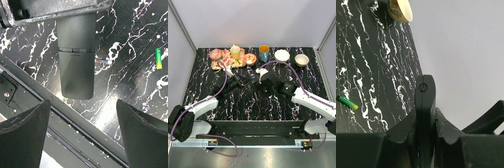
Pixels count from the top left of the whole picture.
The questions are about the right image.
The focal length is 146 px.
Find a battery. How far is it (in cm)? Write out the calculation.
Position in the image: (348, 103)
Edge pixels: (339, 96), (357, 108)
Size in the image = sqrt((357 - 339)^2 + (108 - 96)^2) = 22 px
Real size ≈ 4.4 cm
Distance from the camera = focal length * real size / size in the image = 146 * 4.4 / 22 = 29.2 cm
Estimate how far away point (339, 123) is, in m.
0.278
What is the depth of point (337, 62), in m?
0.302
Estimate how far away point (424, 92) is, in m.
0.092
